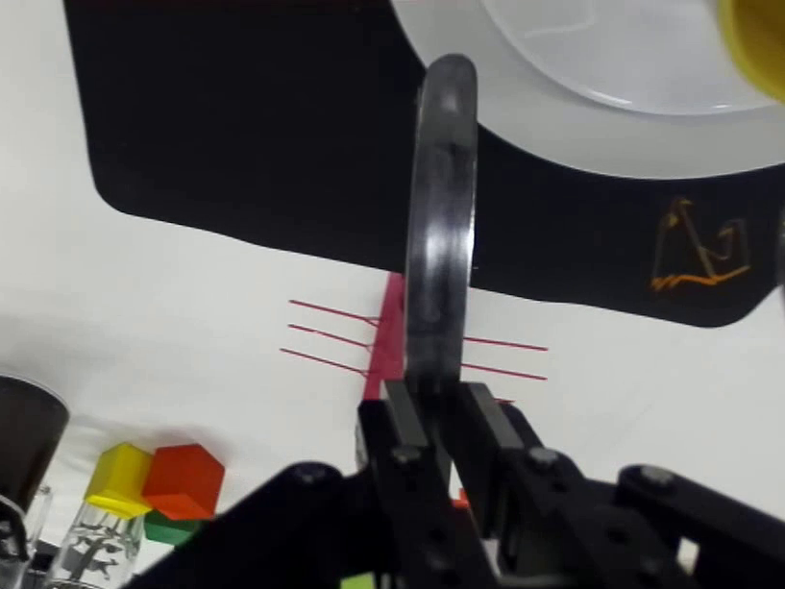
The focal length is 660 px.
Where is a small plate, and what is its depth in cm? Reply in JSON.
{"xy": [615, 59], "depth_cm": 24.2}
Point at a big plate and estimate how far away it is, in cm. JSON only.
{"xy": [625, 145], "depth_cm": 27.1}
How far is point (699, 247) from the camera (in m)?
0.34
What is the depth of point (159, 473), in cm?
59.8
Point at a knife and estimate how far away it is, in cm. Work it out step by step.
Pixel: (441, 222)
Edge pixels: (429, 380), (454, 54)
Apparent size = √((454 - 429)² + (380 - 54)²) = 327 px
Actual size ≈ 7.9 cm
Depth = focal length · actual size / apparent size = 660 · 7.9 / 327 = 15.9 cm
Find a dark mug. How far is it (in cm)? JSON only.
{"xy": [0, 432], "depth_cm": 52.9}
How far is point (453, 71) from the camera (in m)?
0.16
